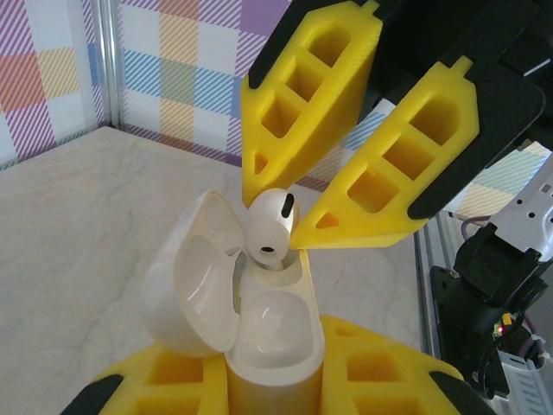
Input: In the OpenGL convention, where the camera looks down the negative z axis, which object has the more negative z value, the white earbud near (273,218) or the lid?
Output: the white earbud
Input: If this picture were rotated 180 degrees, would the white earbud near (273,218) end up to the left or right of the lid?
Output: left
Input: Sweeping the lid farther from the white earbud near (273,218): fingers go on which side of the lid, right or left, in the camera view?
Output: right
Input: If you rotated this photo by 180 degrees, would the white earbud near (273,218) be the higher of the two, compared with the lid?
Output: no
Input: Turn the image a quarter turn anticlockwise: which of the lid or the white earbud near (273,218) is then nearer the right-hand edge?
Output: the lid
Input: Suppose scene points in front of the lens get negative z values. Which object's z is the minimum of the two, the lid or the white earbud near (273,218)?
Output: the white earbud
